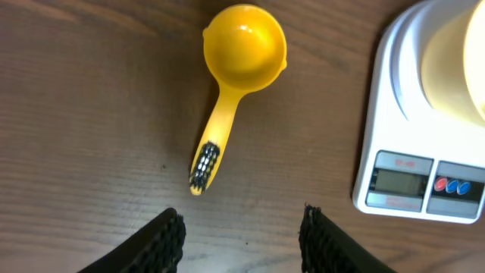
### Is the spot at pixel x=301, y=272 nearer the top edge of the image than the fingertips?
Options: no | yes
no

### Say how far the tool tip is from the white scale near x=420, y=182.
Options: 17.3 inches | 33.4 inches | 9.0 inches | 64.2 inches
9.0 inches

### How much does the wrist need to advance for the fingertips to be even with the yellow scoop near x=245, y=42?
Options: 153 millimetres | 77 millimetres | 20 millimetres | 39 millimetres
153 millimetres

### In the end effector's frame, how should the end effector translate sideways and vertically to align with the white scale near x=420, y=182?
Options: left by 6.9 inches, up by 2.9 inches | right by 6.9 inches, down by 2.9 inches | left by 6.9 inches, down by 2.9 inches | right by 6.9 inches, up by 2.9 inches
right by 6.9 inches, down by 2.9 inches

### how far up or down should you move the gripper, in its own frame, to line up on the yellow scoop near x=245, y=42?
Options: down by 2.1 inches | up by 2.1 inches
up by 2.1 inches

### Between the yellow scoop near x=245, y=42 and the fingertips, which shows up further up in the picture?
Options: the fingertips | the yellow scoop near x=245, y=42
the yellow scoop near x=245, y=42

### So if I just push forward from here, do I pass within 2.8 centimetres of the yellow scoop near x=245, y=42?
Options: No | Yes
No

